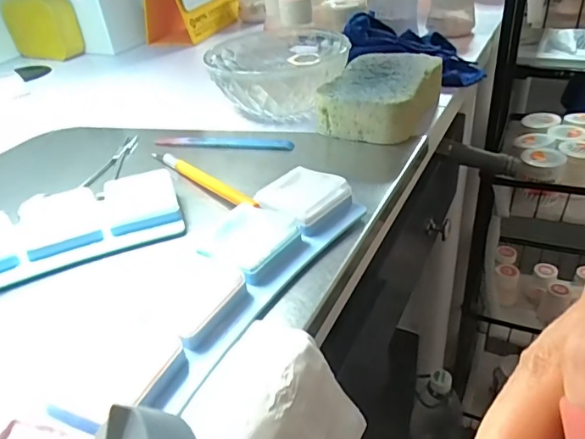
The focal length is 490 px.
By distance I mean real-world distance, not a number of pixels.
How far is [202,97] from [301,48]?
16.8 centimetres

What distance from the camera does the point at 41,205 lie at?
29.5cm

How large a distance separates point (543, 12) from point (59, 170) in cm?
53.8

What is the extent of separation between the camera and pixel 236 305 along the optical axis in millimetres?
231

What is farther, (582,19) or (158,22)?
(158,22)

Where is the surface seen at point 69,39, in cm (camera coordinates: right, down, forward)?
(-28.9, -23.3, 63.8)

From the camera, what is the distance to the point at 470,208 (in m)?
0.755

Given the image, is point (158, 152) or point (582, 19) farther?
point (582, 19)

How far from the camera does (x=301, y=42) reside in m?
0.461

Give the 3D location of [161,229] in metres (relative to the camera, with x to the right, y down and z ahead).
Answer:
(-0.077, 0.006, 0.289)

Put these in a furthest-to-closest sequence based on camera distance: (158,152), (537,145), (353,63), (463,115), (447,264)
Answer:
(447,264) → (537,145) → (463,115) → (353,63) → (158,152)

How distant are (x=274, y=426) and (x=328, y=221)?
0.119m

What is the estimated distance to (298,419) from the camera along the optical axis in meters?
0.201

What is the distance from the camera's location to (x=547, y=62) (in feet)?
2.819

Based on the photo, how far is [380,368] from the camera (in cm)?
89.6

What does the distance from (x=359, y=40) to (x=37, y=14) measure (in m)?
0.416

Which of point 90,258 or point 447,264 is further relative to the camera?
point 447,264

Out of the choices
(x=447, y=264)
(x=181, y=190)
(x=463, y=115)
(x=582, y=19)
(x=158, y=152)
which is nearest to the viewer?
(x=181, y=190)

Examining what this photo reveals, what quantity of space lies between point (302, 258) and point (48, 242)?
0.475 ft

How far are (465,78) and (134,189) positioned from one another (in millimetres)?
315

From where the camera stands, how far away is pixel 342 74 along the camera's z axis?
40.9 centimetres

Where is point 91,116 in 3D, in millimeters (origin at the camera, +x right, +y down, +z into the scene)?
(-224, -115, 548)

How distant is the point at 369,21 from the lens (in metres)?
0.497
